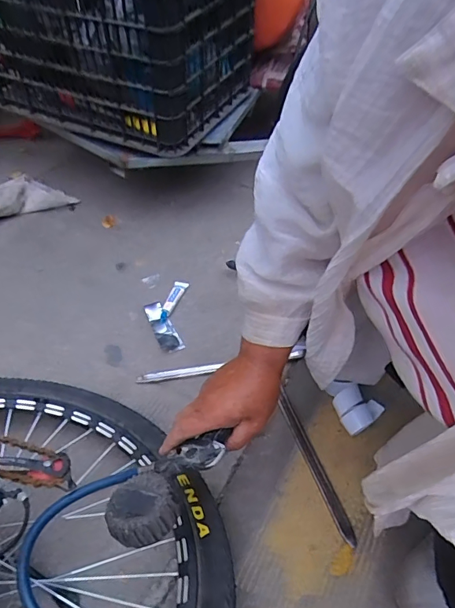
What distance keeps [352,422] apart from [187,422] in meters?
0.286

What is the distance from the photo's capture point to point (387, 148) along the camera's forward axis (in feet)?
0.800

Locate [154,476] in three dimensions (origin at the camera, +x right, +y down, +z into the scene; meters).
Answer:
(-0.073, 0.172, 0.403)

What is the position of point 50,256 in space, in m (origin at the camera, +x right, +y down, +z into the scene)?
(-0.368, -0.091, 0.898)

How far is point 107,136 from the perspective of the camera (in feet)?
2.977

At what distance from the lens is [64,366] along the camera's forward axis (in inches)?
27.80

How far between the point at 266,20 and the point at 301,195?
98.8 centimetres

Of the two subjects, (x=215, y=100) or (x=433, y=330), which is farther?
(x=215, y=100)

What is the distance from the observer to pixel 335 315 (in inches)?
15.07

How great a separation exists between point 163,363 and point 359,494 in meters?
0.362

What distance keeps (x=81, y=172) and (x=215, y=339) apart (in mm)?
652

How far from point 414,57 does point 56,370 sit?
0.652m

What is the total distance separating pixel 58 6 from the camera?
775mm

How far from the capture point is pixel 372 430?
0.641 metres

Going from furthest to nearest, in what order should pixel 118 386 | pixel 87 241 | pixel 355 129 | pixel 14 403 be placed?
pixel 87 241, pixel 118 386, pixel 14 403, pixel 355 129

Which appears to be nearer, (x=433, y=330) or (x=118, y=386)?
(x=433, y=330)

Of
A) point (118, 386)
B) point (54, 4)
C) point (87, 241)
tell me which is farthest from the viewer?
point (87, 241)

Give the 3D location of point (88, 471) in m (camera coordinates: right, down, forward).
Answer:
(-0.183, 0.222, 0.531)

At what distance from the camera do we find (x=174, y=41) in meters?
0.758

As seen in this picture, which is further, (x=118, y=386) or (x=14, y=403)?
(x=118, y=386)

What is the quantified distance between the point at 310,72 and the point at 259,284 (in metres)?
0.172

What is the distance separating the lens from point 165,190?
3.643 feet

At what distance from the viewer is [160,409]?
0.659 meters
